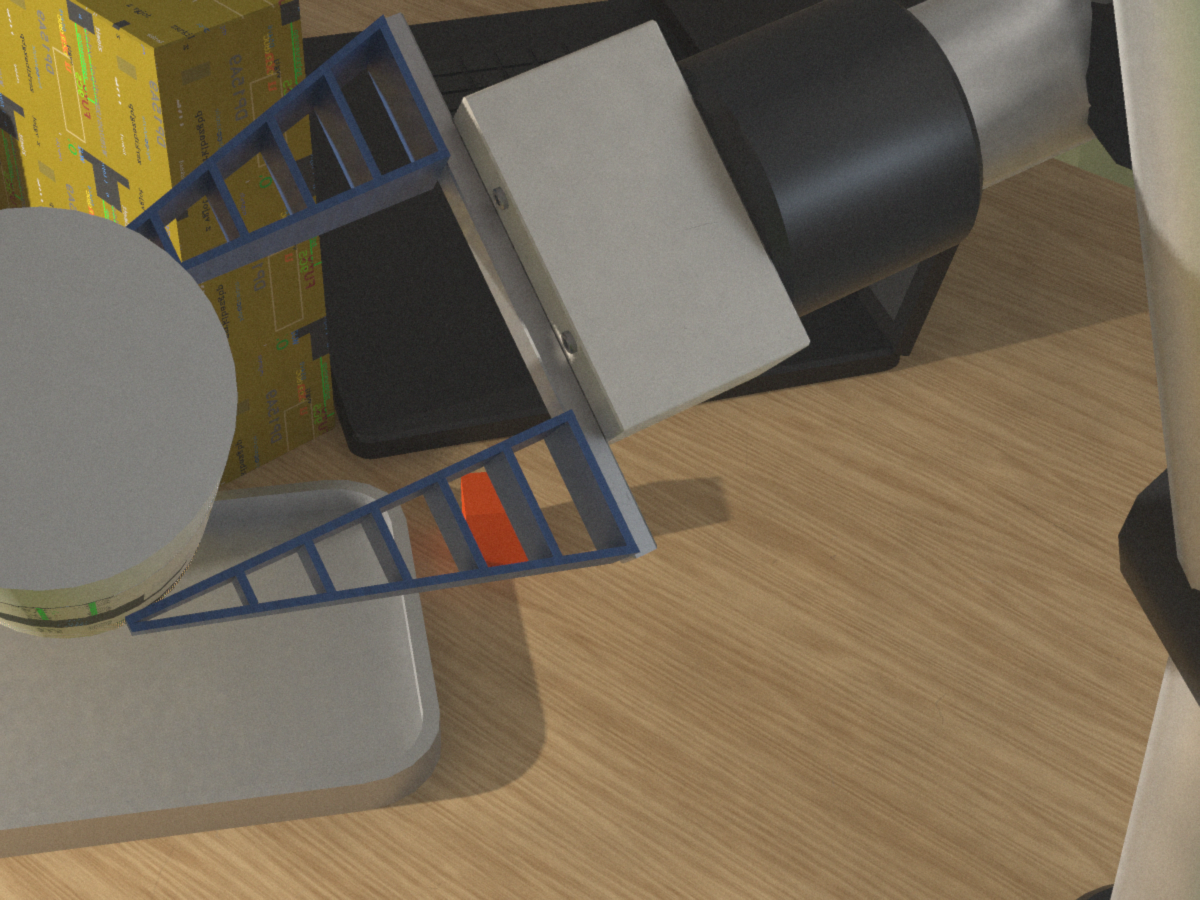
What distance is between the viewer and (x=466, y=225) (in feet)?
1.52

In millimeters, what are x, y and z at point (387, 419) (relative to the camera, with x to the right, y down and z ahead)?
(-87, -12, 865)

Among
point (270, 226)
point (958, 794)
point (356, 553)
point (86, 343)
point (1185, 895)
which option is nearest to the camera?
point (86, 343)

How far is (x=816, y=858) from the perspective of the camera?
2.289 feet

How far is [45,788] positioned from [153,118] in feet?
0.77

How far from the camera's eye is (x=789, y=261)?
45.4cm

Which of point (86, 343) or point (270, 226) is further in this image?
point (270, 226)

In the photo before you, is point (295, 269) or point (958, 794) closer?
point (958, 794)

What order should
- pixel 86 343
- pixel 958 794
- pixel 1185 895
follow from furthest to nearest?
pixel 958 794
pixel 1185 895
pixel 86 343

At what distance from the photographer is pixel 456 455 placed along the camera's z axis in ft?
2.84

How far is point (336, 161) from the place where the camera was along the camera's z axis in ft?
3.38

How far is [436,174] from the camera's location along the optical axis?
1.522 ft

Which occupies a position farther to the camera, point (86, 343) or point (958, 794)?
point (958, 794)

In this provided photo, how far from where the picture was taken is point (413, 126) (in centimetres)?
46.2

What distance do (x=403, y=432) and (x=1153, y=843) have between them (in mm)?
386

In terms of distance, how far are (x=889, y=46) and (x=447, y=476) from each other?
0.13 metres

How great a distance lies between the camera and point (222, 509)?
0.82m

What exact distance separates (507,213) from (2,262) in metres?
0.15

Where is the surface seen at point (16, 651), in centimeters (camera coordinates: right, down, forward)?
(-21.2, 7.3, 76.8)

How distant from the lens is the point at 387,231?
0.98 m

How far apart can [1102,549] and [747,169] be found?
1.380 ft

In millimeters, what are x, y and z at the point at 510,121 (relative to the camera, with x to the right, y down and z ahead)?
(-19, -70, 448)

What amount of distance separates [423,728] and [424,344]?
0.759 ft
